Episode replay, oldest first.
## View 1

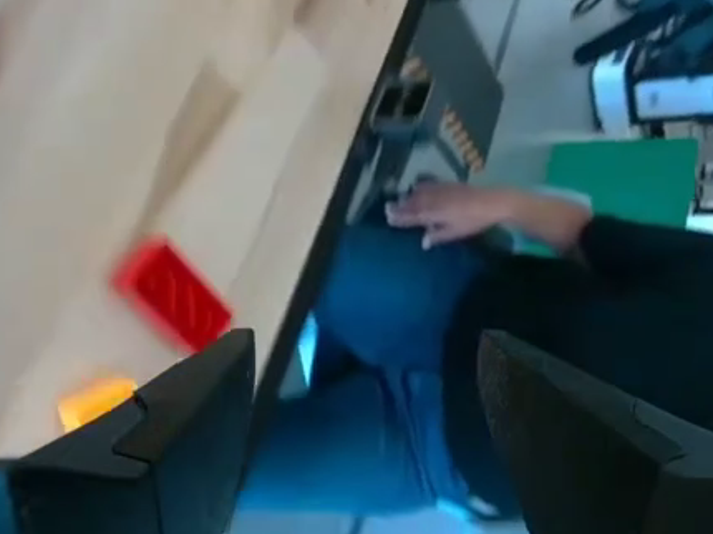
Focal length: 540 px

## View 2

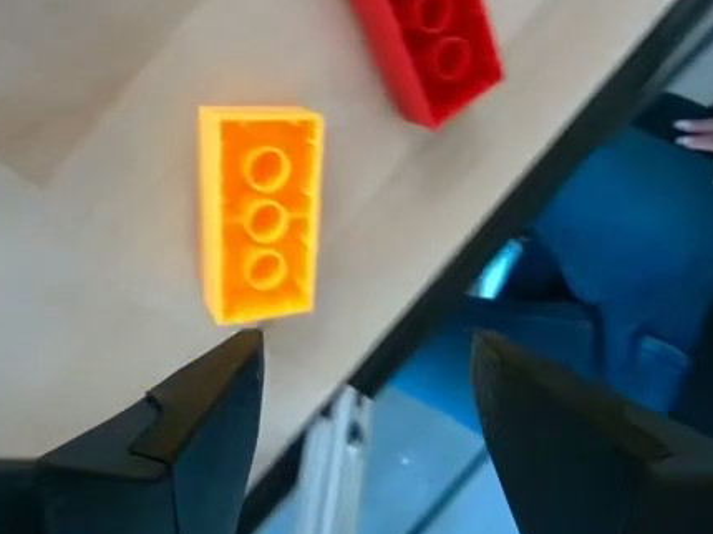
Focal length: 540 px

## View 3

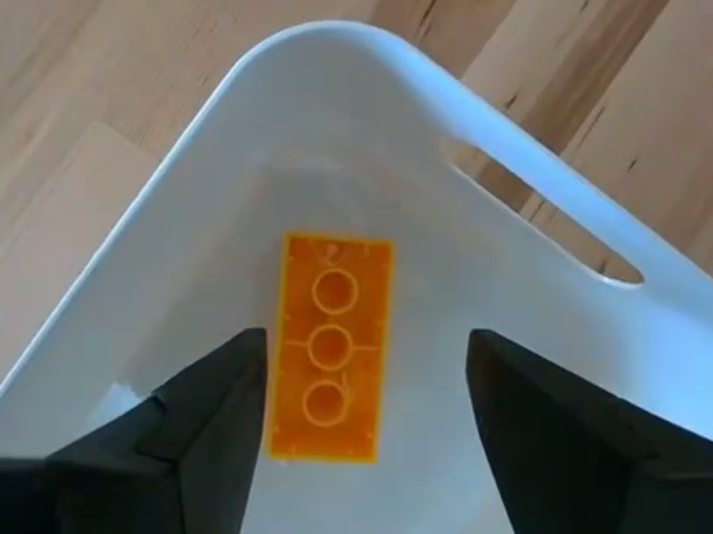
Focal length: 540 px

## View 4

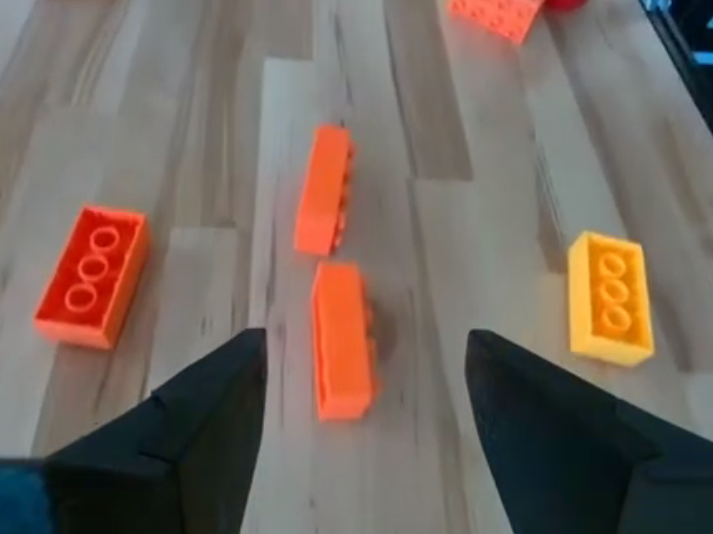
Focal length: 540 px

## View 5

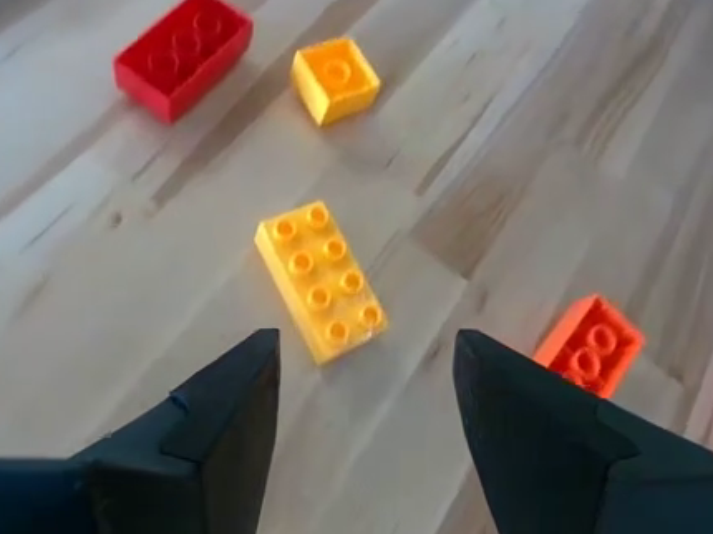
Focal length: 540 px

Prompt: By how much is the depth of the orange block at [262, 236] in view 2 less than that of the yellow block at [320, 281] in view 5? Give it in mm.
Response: 63 mm.

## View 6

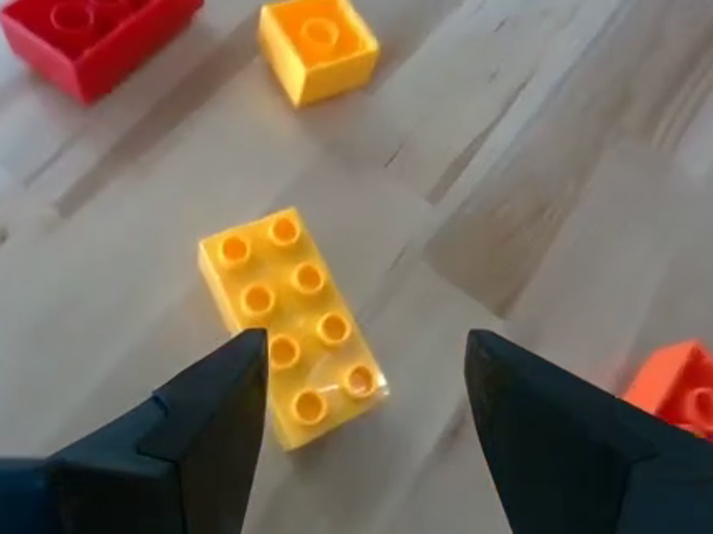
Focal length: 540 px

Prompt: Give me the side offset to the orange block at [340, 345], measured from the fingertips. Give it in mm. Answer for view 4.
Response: Left 5 mm.

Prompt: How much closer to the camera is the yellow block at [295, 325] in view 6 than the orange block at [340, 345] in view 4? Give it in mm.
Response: 80 mm.

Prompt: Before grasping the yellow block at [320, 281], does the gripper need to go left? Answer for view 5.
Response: Yes.

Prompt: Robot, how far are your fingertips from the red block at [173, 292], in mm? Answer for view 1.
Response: 188 mm.

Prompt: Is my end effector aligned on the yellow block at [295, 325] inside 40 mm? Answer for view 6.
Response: Yes.

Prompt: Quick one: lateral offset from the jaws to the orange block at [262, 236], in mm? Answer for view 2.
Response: Left 30 mm.

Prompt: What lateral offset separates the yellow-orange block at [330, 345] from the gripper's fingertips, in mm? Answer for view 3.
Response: Left 9 mm.

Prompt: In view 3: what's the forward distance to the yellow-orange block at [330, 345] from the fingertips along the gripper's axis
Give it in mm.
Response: 31 mm.

